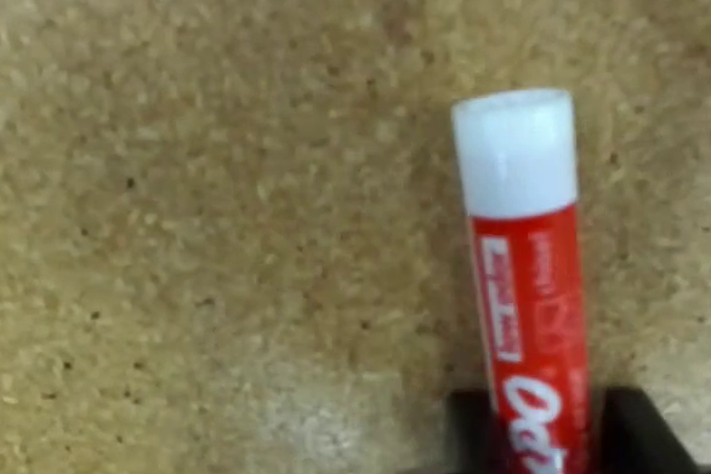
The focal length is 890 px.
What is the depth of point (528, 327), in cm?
14.4
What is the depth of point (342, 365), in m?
0.169
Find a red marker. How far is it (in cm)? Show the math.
Position in the image: (527, 306)
Edge pixels: (487, 367), (587, 361)
Apparent size = √((587 − 487)² + (367 − 361)²) = 100 px
Physical size ≈ 1.7 cm
Depth = focal length × physical size / apparent size = 890 × 1.7 / 100 = 15.1 cm
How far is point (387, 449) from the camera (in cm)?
17.6
